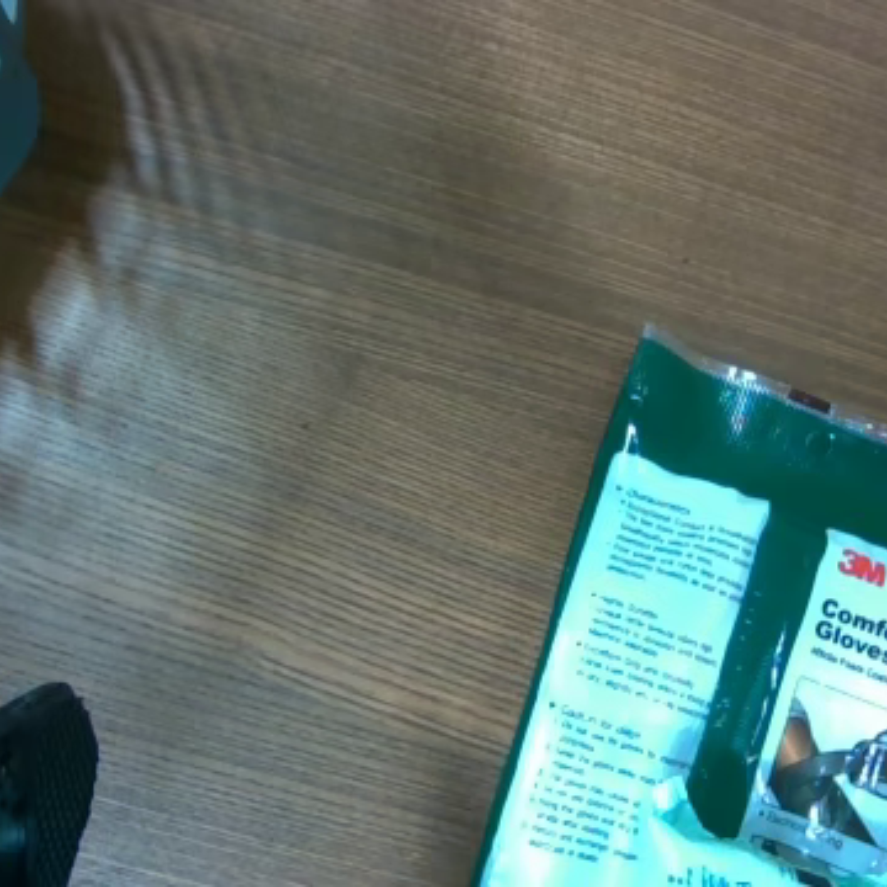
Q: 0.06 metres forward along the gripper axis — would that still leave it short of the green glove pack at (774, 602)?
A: yes
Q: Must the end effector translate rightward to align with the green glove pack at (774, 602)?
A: yes
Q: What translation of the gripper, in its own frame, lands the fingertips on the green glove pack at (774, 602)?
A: right: 0.079 metres / down: 0.076 metres / forward: 0.124 metres
